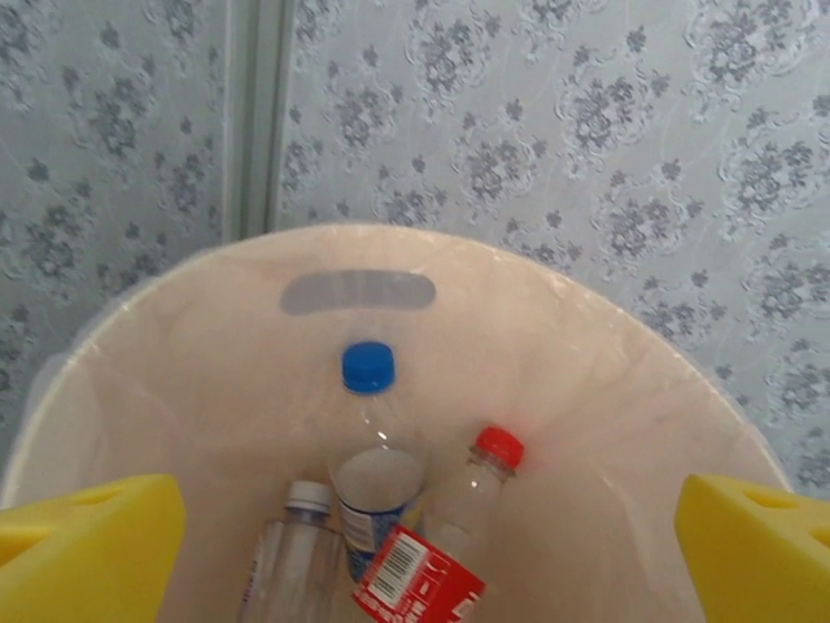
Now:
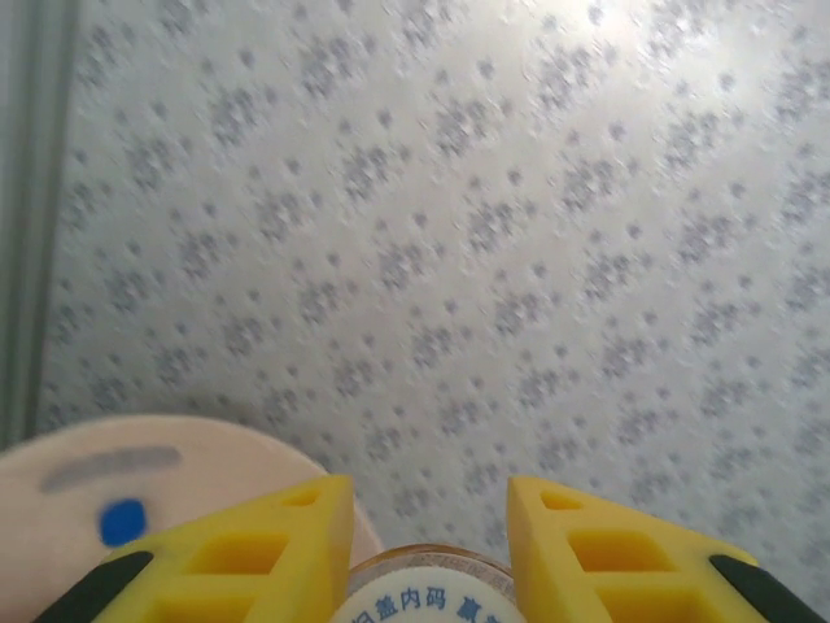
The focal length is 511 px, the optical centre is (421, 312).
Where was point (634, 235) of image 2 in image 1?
out of view
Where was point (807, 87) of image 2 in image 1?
out of view
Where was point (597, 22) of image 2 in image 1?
out of view
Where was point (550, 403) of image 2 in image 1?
out of view
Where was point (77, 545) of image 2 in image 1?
[318, 390]
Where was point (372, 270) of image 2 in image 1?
[696, 50]
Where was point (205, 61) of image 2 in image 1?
out of view
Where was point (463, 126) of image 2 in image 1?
out of view
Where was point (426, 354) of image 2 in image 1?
[761, 188]
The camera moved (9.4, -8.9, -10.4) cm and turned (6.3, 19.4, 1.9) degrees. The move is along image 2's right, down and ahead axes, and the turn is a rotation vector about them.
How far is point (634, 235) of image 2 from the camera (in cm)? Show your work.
In image 1: out of view, so can't triangulate
Estimated depth ≈ 44.1 cm
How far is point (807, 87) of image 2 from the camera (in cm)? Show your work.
In image 1: out of view, so can't triangulate
Estimated depth ≈ 38.8 cm
